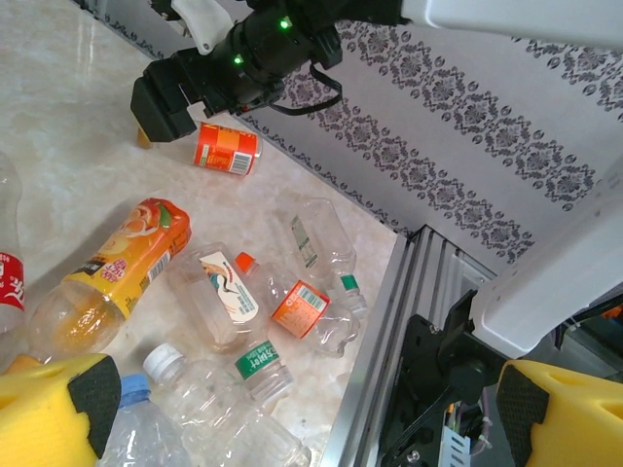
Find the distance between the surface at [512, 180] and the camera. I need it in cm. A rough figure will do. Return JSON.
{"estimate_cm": 60}
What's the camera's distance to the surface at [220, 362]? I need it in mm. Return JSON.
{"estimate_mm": 385}
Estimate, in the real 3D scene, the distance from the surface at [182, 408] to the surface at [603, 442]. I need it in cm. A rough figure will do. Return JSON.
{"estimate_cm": 34}
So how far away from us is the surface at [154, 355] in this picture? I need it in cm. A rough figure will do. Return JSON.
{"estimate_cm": 33}
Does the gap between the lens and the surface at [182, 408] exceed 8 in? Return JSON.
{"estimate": true}
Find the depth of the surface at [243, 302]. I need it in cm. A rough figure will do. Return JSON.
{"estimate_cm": 37}
